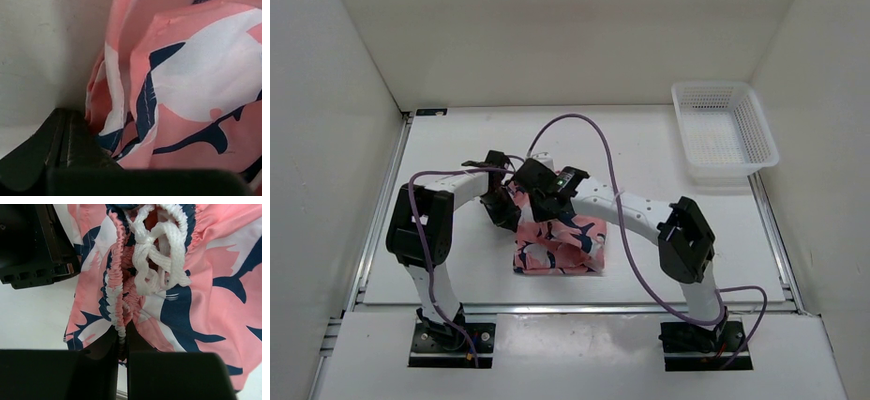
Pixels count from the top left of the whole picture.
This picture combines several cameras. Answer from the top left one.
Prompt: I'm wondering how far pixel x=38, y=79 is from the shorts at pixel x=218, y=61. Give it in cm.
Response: 6.8 centimeters.

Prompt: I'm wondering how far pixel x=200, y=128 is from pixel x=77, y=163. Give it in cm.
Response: 8.2 centimeters.

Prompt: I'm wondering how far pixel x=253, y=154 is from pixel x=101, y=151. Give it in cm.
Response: 9.3 centimeters.

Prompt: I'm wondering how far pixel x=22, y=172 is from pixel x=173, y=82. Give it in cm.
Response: 7.2 centimeters.

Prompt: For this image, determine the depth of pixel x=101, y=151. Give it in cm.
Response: 9.5 centimeters.

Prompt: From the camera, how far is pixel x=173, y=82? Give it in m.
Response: 0.129 meters.

